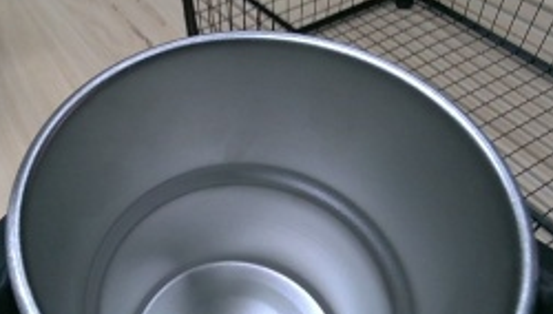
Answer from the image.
Find the depth of pixel x=184, y=235. Give it in m. Just the number. 0.110
Say how much deeper pixel x=56, y=65 sits than pixel x=540, y=200. Give it in m. Just the number. 0.085
Which is closer: pixel x=463, y=49, pixel x=421, y=153? pixel x=421, y=153
depth of pixel x=151, y=250
Give it in m. Just the number. 0.105
the depth at pixel x=184, y=217, in m? Just the number. 0.108
